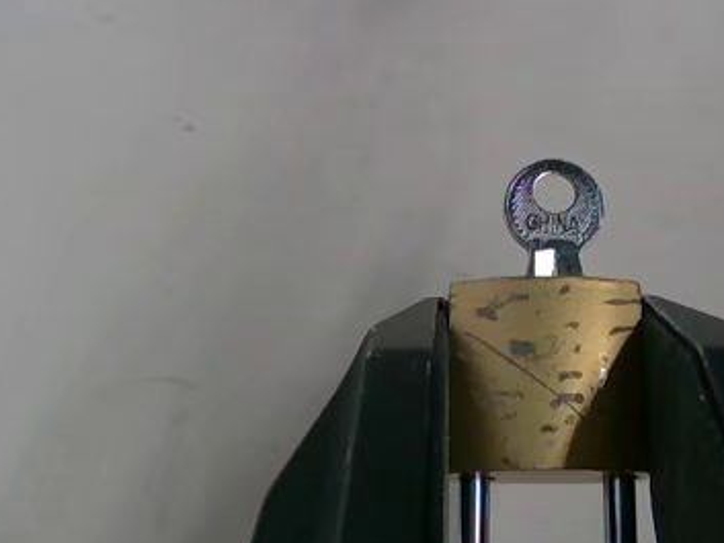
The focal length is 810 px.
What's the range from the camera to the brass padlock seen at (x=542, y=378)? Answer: ~0.091 metres
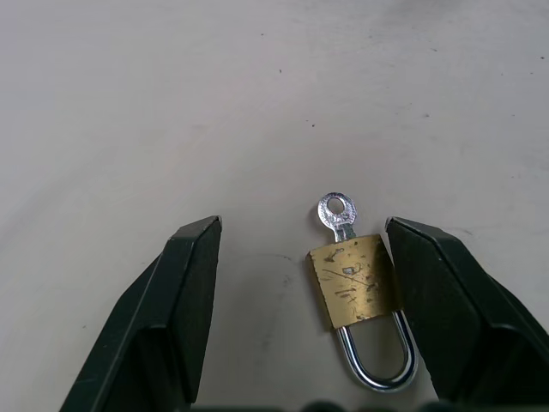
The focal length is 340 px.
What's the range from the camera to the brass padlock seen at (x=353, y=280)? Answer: ~0.095 metres
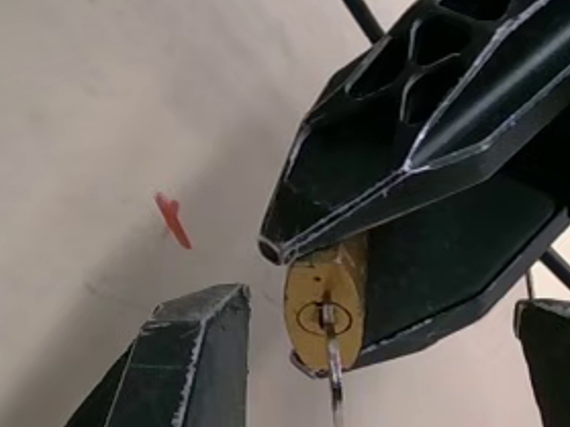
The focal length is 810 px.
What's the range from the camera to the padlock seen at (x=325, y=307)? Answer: ~0.113 metres
